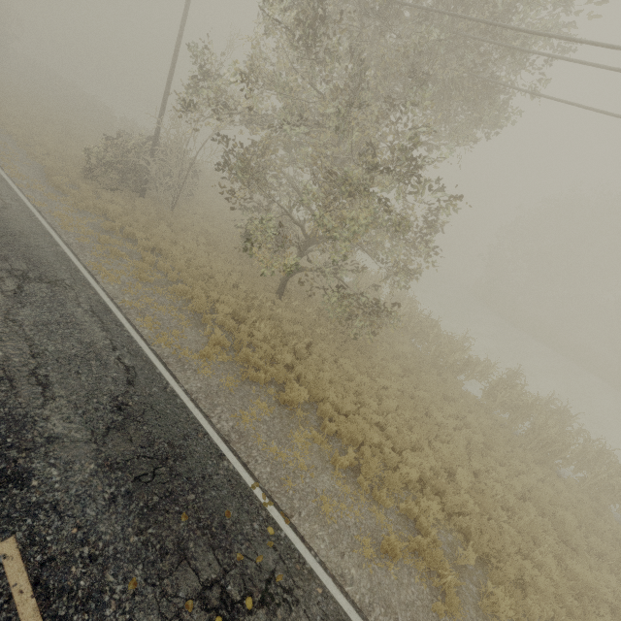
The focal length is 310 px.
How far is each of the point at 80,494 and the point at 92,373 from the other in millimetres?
2950

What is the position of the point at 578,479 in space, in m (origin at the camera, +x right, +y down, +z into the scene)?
(11.56, 7.29, 13.38)

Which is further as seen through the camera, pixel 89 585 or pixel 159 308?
pixel 159 308

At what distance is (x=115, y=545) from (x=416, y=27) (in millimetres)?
14620

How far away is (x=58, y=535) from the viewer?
15.6 feet

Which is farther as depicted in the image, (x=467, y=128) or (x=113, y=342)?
(x=467, y=128)

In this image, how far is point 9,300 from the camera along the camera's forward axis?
8156mm

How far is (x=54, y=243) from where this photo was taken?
445 inches

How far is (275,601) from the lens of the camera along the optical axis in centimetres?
523

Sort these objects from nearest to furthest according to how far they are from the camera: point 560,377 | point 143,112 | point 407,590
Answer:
point 407,590 → point 560,377 → point 143,112

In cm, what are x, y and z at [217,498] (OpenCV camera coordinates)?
(-186, 377, 623)

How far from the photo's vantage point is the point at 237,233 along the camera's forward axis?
68.5 ft

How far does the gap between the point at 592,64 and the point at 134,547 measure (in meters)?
13.4

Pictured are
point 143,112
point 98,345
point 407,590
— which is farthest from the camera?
point 143,112

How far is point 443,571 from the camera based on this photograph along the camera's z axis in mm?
6832

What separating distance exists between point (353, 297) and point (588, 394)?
24765 millimetres

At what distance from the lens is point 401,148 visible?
23.4 ft

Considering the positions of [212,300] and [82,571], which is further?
[212,300]

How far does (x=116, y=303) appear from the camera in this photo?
10.1m

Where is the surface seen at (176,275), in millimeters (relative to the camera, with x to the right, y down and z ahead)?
(-5437, -1433, 12562)
